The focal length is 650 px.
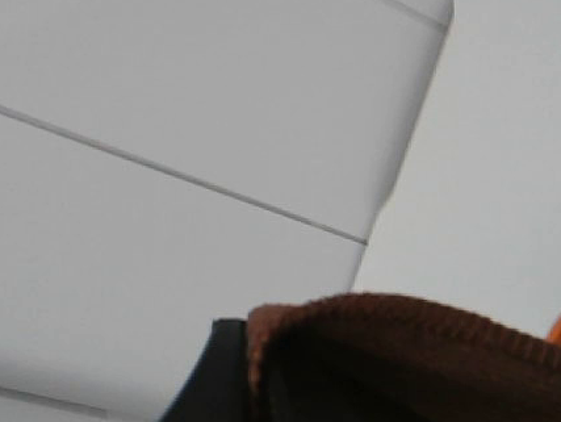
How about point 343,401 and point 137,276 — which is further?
point 137,276

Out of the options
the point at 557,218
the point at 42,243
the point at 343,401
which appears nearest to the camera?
the point at 343,401

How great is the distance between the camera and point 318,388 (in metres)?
0.091

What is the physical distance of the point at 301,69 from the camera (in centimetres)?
86.3

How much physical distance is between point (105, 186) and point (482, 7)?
1.864ft

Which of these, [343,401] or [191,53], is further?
[191,53]

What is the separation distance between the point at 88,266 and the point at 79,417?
214 mm

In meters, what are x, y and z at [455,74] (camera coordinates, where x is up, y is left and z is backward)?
(0.193, -0.246, -0.930)

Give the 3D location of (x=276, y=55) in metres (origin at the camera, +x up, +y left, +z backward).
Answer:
(0.203, 0.005, -0.846)

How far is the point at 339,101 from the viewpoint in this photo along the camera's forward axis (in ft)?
2.944

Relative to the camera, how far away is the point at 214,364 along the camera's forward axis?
0.320 feet

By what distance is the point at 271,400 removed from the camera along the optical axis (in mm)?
89

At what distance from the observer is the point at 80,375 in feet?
2.855

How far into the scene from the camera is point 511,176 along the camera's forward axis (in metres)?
0.791

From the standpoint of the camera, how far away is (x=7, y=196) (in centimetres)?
77.3

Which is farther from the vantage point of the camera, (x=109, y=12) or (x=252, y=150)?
(x=252, y=150)

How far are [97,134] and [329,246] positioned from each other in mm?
370

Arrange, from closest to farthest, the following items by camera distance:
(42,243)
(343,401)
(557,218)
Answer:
(343,401)
(557,218)
(42,243)

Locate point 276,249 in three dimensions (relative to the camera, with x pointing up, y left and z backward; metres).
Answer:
(-0.054, 0.006, -0.924)

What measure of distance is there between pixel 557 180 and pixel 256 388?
0.707 metres

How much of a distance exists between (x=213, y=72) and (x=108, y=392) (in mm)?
457

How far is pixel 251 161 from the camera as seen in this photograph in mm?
874

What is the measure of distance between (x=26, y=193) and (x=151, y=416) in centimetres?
36.4
